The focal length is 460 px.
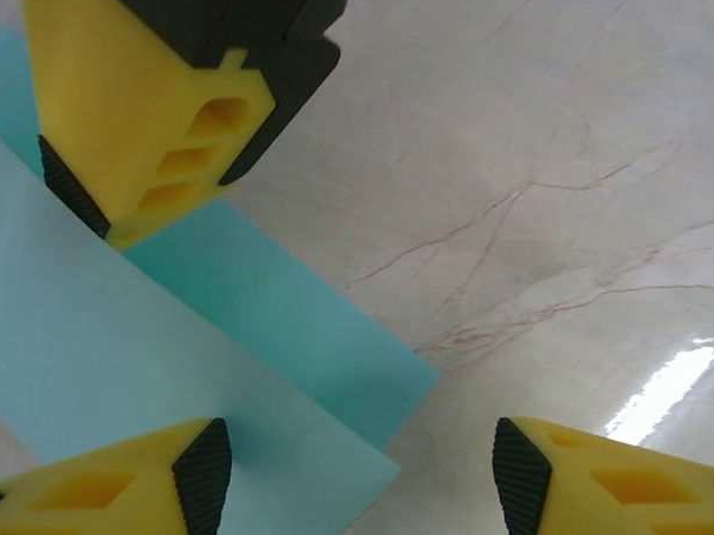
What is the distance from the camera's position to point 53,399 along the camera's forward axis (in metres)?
0.138

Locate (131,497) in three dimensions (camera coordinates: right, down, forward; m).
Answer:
(-0.030, 0.031, 0.061)

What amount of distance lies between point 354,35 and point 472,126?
4.8cm

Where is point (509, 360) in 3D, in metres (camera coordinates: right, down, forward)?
(0.043, 0.026, 0.128)

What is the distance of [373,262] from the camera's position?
13.6 centimetres

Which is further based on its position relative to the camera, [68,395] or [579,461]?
[68,395]

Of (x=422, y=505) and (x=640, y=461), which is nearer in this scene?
(x=640, y=461)

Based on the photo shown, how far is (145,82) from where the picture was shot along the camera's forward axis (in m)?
0.064

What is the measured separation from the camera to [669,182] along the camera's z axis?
130 millimetres

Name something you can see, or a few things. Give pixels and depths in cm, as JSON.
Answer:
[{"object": "paper", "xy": [164, 383], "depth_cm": 12.7}]

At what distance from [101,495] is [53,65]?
72 mm

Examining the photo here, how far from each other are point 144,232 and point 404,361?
7.6 centimetres

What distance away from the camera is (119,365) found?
13.0 cm

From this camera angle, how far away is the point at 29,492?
62 millimetres

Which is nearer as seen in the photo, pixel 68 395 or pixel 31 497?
pixel 31 497

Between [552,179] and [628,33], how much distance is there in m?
0.051

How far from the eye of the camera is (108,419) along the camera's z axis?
0.435 feet

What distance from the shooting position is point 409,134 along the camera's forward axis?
0.141 meters
